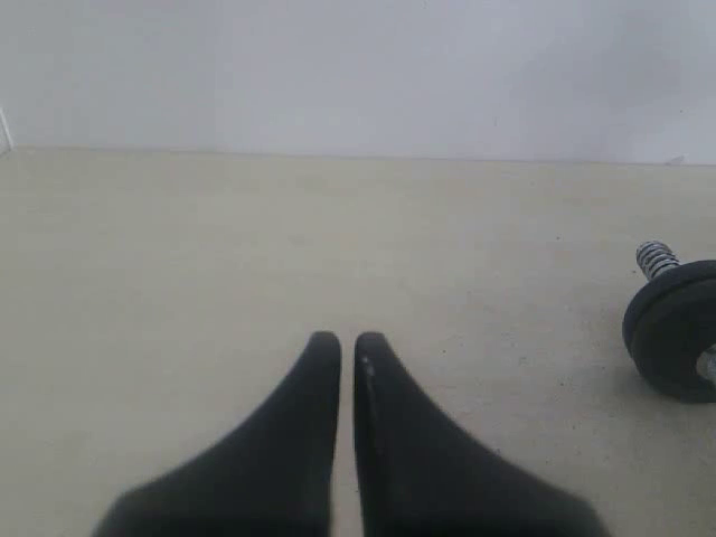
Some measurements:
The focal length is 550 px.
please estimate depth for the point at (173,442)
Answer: 30.8 centimetres
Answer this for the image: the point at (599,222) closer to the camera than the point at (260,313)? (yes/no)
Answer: no
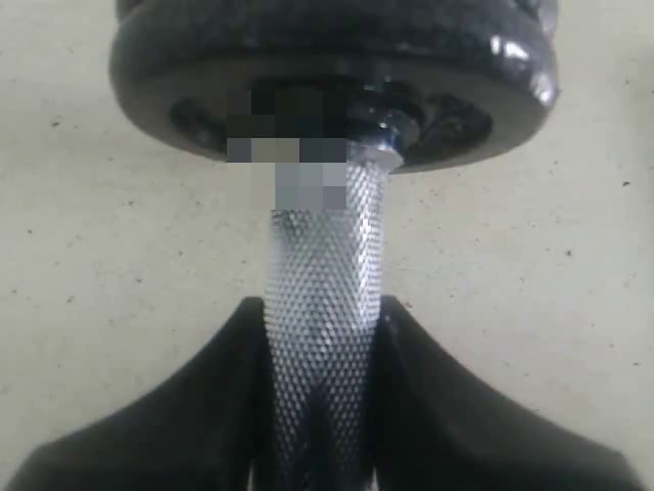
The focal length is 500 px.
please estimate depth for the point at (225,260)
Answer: 17.3 centimetres
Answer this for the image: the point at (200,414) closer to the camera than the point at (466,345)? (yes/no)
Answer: yes
